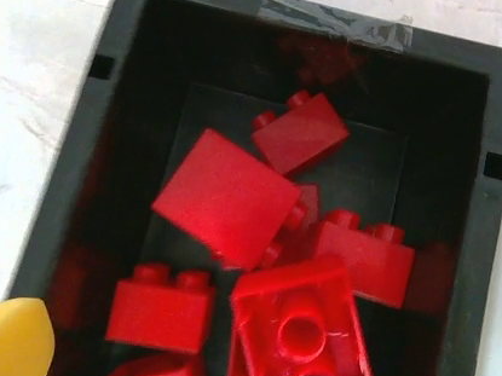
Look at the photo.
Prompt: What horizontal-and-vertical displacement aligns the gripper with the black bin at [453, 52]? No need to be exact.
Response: You point straight at the black bin at [453, 52] after moving 0.05 m right and 0.04 m up.

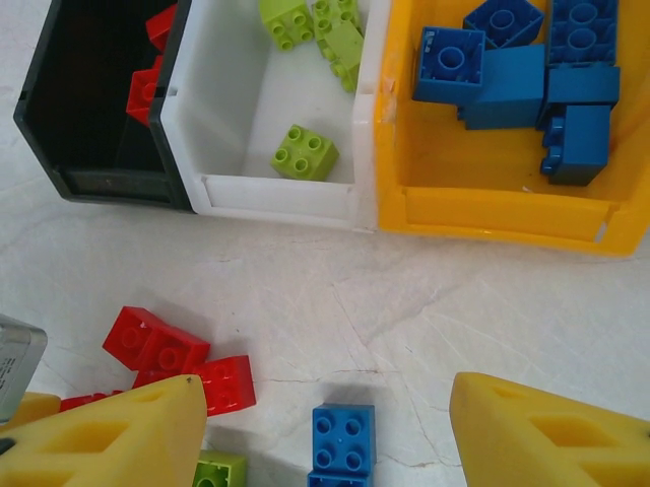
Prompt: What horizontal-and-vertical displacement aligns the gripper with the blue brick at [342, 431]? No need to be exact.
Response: You point straight at the blue brick at [342, 431] after moving 0.01 m right and 0.11 m down.

